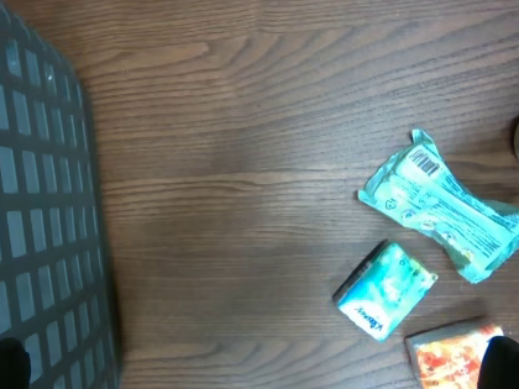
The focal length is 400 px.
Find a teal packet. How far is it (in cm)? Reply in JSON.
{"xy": [481, 229], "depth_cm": 31.9}
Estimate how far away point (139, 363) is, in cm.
40.1
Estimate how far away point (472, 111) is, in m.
0.348
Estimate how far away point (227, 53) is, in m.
0.368
